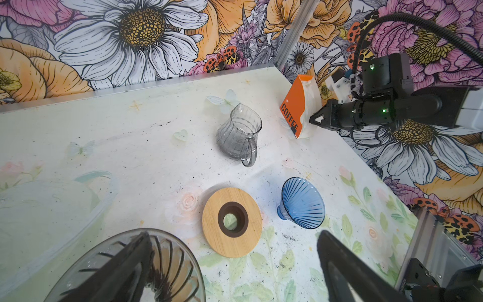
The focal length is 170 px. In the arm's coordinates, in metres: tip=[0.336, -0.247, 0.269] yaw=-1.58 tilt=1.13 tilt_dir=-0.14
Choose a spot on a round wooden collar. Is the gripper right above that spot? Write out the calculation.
Round wooden collar: pixel (230, 200)
Going straight down, the gripper lands at: (192, 269)
Offset right in the image ≈ 0.057 m
Offset up in the image ≈ 0.108 m
Image right, in the arm's axes = (cos(yaw), sin(yaw)) = (cos(-1.58), sin(-1.58)) = (-0.009, -1.000)
Image up, in the arm's axes = (-sin(yaw), cos(yaw)) = (1.000, -0.009)
Move = offset right × image right + offset up × image up = 0.057 × (-0.009, -1.000) + 0.108 × (1.000, -0.009) = (0.107, -0.058) m
Target = tip + move = (0.336, -0.247) + (0.107, -0.058) = (0.443, -0.305) m
Distance to move = √(0.107² + (-0.058)²) = 0.122 m
Lined up (within 0.02 m)? 0.122 ≥ 0.02, so no
